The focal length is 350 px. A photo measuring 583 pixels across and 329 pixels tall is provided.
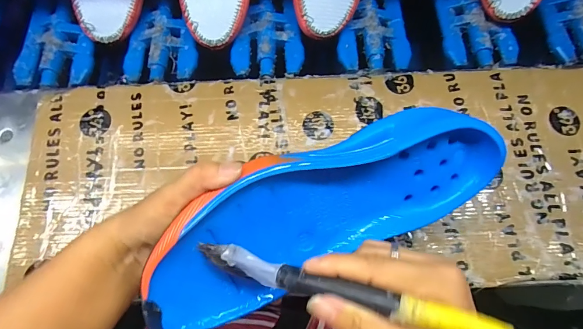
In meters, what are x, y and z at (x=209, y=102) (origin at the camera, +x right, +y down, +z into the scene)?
(-0.092, -0.069, 0.399)

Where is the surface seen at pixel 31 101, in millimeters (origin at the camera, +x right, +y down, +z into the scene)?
(-299, -73, 410)

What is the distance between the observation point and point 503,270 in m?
0.338

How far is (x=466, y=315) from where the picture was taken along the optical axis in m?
0.166

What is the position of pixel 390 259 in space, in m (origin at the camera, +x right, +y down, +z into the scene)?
(0.054, 0.051, 0.191)

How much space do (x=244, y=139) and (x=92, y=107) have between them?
0.584 ft

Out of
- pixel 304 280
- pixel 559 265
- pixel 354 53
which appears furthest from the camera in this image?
pixel 354 53

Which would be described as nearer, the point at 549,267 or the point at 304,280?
the point at 304,280

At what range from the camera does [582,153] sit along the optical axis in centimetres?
36.9

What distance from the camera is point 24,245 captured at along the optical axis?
13.97 inches

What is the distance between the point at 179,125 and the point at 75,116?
0.385 ft

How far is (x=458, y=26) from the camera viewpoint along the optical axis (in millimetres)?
474

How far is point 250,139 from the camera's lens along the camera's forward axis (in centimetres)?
38.3

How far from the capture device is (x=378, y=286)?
187 millimetres

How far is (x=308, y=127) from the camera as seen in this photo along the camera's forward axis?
1.267 feet

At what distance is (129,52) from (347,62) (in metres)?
0.291

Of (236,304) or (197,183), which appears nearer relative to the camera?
(197,183)

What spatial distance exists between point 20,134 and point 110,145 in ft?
0.349

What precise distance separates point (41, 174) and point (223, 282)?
25.9 centimetres

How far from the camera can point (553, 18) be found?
1.580 feet

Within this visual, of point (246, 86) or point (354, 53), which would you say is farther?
point (354, 53)

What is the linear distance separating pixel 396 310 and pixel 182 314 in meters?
0.142

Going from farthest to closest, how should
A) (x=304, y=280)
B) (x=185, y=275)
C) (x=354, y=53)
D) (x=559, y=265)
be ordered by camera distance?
(x=354, y=53), (x=559, y=265), (x=185, y=275), (x=304, y=280)
